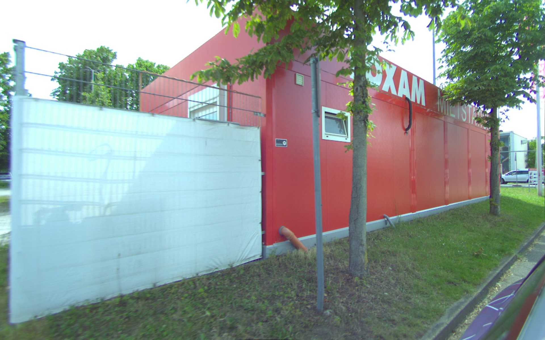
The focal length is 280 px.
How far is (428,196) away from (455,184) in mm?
2255

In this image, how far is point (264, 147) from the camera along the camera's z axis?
4047mm

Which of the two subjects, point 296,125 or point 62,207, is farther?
point 296,125

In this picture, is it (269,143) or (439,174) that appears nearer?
(269,143)

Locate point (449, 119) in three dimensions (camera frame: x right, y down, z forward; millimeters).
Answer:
(5666, -1414, 8841)

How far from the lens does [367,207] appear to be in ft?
18.5

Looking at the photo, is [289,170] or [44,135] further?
[289,170]

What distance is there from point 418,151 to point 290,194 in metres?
4.72

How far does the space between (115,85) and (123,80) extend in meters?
0.10

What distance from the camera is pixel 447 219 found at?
273 inches

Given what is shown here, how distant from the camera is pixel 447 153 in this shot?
28.4ft

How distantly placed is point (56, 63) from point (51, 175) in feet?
3.04

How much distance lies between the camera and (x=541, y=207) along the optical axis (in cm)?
1013

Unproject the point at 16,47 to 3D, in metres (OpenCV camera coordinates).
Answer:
(-2.01, -0.91, 2.24)

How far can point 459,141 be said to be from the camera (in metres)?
9.50

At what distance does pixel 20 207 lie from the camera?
2.26 m

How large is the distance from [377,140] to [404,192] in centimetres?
166

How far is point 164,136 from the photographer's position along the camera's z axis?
3.05 metres

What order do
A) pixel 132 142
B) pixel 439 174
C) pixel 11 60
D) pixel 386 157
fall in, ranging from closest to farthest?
pixel 11 60, pixel 132 142, pixel 386 157, pixel 439 174

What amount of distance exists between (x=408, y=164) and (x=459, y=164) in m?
3.90

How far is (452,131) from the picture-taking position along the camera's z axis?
9.07 meters

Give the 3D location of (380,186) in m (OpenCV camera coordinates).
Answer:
(2.38, 0.40, 6.02)

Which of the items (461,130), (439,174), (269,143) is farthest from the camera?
(461,130)
